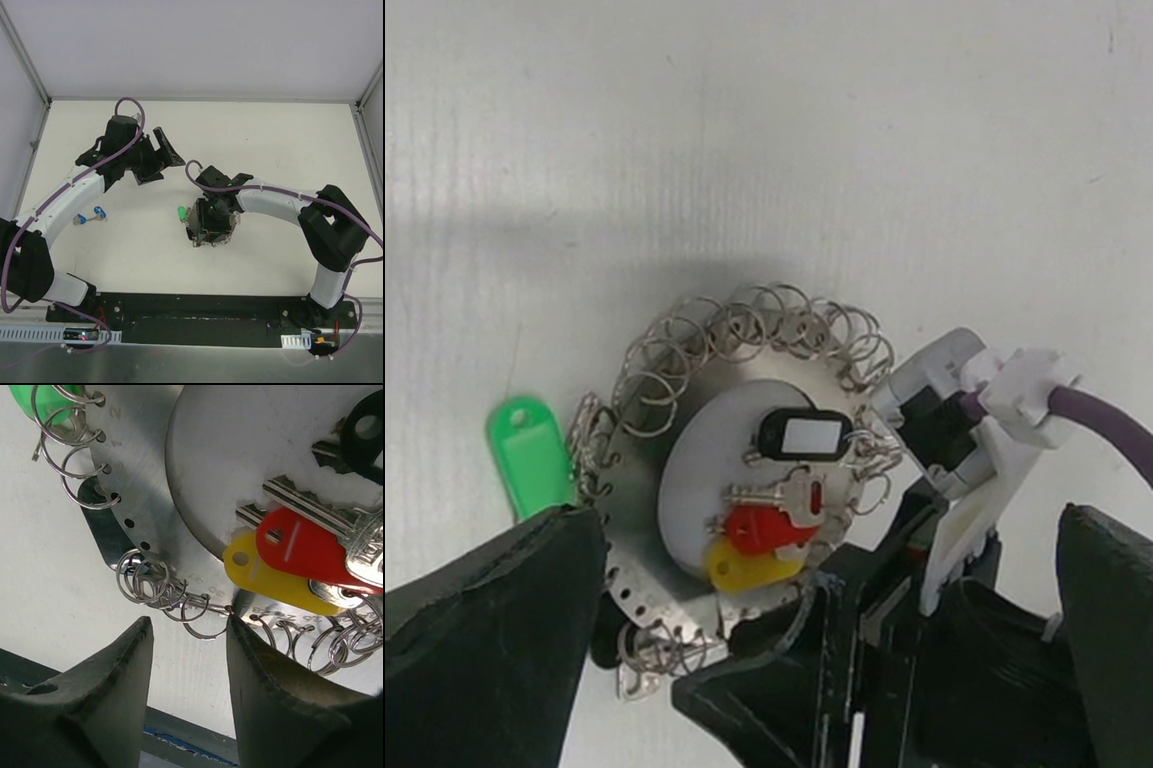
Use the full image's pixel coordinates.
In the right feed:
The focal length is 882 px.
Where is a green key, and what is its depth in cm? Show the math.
Position in the image: (529, 449)
Endpoints: (497, 465), (563, 442)
Size in the image = √((563 - 497)² + (465 - 442)²) = 70 px
True size ≈ 2.3 cm
Distance from the camera = focal length × true size / size in the image = 882 × 2.3 / 70 = 29.0 cm
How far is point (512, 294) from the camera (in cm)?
27.9
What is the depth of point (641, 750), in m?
0.362
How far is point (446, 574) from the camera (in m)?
0.108
